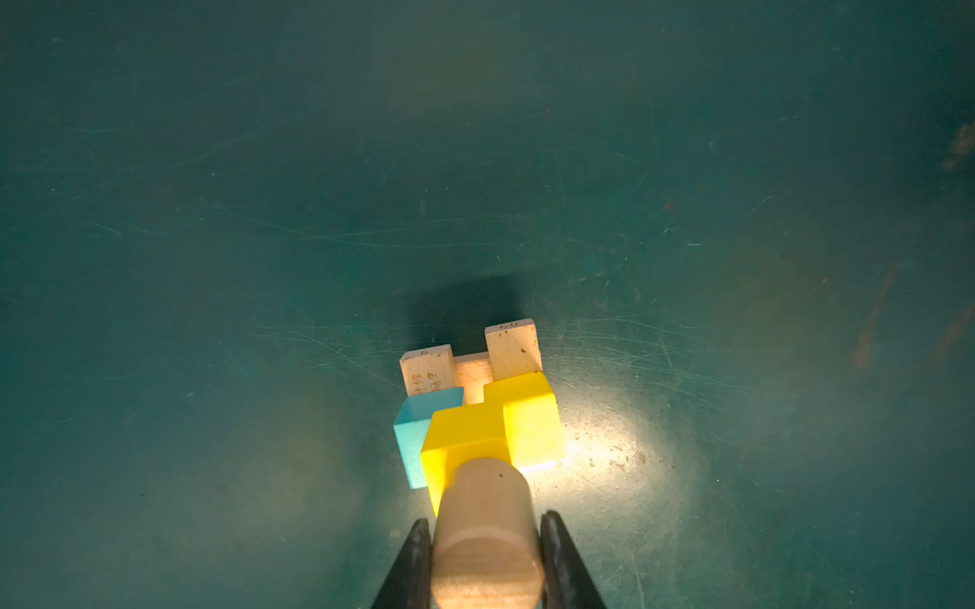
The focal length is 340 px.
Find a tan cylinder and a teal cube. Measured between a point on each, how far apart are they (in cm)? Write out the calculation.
Tan cylinder: at (485, 533), depth ~ 8.2 cm
Teal cube: at (414, 432), depth ~ 14.7 cm
Difference in the image plane ~ 3.0 cm
Depth difference = 14.7 - 8.2 = 6.5 cm
Straight-line distance = sqrt(difference in the image plane**2 + depth difference**2) = sqrt(3.0**2 + 6.5**2) = 7.2 cm
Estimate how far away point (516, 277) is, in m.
0.19
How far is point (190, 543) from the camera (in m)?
0.23
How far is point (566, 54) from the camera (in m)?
0.17
